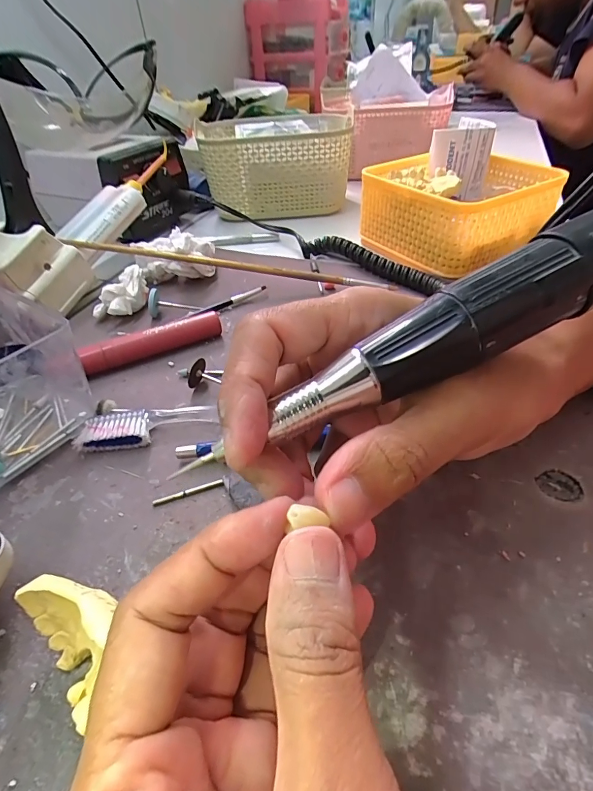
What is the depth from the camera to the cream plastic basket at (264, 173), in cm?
48.1
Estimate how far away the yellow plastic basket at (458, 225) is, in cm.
37.4
